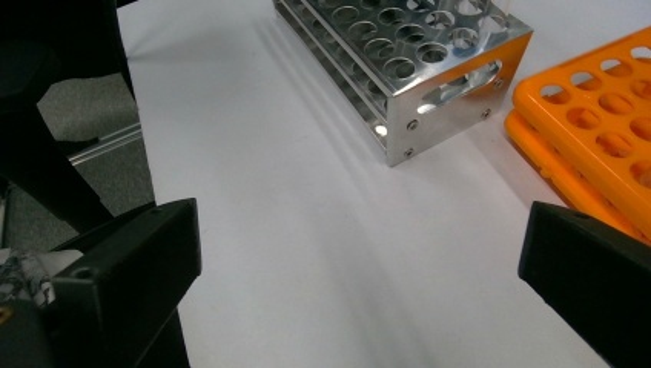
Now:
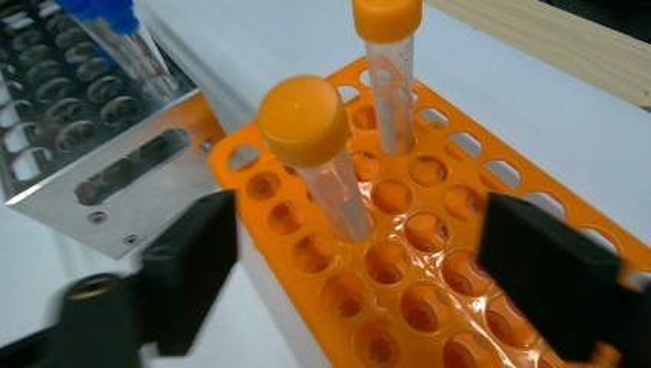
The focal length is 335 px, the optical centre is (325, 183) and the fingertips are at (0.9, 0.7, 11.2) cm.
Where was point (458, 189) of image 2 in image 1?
out of view
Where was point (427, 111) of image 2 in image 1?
out of view
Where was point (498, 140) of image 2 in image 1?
out of view
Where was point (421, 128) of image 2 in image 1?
out of view
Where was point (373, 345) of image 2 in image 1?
out of view
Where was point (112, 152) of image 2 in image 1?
[459, 70]
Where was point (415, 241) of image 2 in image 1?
out of view
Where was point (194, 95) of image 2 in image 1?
[526, 34]
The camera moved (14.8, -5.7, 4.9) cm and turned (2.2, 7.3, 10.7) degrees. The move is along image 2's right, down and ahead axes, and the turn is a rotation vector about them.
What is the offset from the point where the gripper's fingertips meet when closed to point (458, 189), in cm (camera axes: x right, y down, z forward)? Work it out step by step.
In image 1: out of view, so can't triangulate
Estimated depth ≈ 15.3 cm
Right of the camera = (x - centre x) × depth / focal length = (458 - 325) × 15.3 / 335 = 6.1 cm
Down from the camera = (y - centre y) × depth / focal length = (189 - 183) × 15.3 / 335 = 0.3 cm
Offset = (right, down, depth) - fingertips = (6.1, 0.3, 15.3) - (0.9, 0.7, 11.2) = (5.2, -0.4, 4.1) cm
Is that point where the fingertips would close? no
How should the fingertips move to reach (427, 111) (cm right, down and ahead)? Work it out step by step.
In image 1: out of view, so can't triangulate
Estimated depth ≈ 18.3 cm
Right of the camera = (x - centre x) × depth / focal length = (427 - 325) × 18.3 / 335 = 5.6 cm
Down from the camera = (y - centre y) × depth / focal length = (111 - 183) × 18.3 / 335 = -3.9 cm
Offset = (right, down, depth) - fingertips = (5.6, -3.9, 18.3) - (0.9, 0.7, 11.2) = (4.7, -4.6, 7.1) cm
Is that point where the fingertips would close? no
